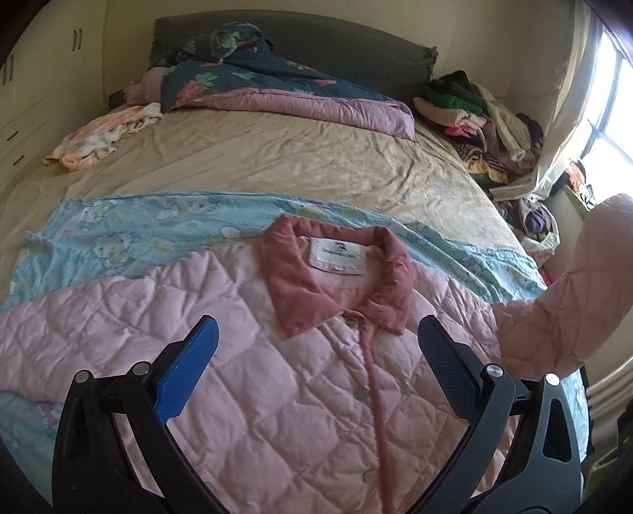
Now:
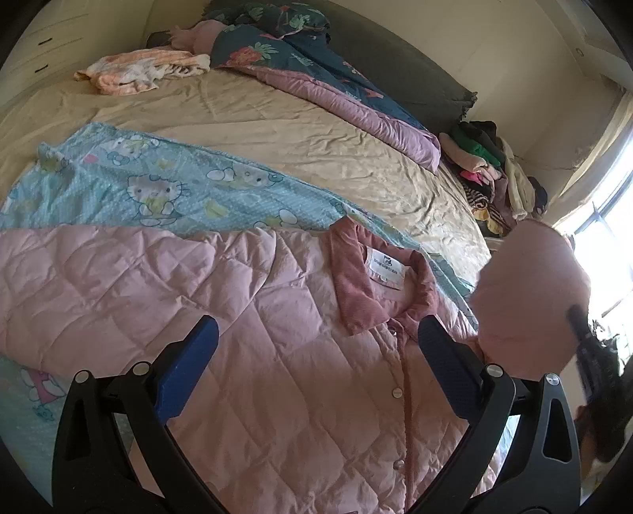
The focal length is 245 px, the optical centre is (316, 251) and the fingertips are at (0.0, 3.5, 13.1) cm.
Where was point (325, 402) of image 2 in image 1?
[263, 411]
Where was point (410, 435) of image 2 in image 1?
[383, 442]
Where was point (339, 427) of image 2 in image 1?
[282, 435]
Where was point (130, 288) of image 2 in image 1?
[94, 328]
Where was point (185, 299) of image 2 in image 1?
[131, 329]
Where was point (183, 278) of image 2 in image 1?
[129, 312]
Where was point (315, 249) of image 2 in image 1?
[246, 257]
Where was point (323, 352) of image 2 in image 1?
[258, 360]
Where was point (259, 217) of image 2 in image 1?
[202, 241]
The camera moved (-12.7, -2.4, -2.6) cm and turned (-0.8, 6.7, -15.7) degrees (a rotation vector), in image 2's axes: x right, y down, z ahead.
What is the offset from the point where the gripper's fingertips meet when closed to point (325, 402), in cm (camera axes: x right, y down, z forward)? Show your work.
Match in image 1: (263, 411)
Lens distortion: too large to triangulate
Depth ≈ 22.1 cm
Right of the camera ≈ 1.0 cm
Down from the camera ≈ 15.8 cm
From the fingertips = (right, down, depth) - fingertips = (1.0, 15.8, 22.1) - (0.0, 3.5, 13.1) = (1.0, 12.3, 9.0) cm
Between the fingers? no
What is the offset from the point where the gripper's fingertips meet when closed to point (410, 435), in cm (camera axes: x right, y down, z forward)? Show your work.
Match in image 1: (383, 442)
Lens distortion: too large to triangulate
Depth ≈ 22.4 cm
Right of the camera ≈ 11.8 cm
Down from the camera ≈ 23.1 cm
From the fingertips = (right, down, depth) - fingertips = (11.8, 23.1, 22.4) - (0.0, 3.5, 13.1) = (11.8, 19.6, 9.3) cm
Between the fingers? no
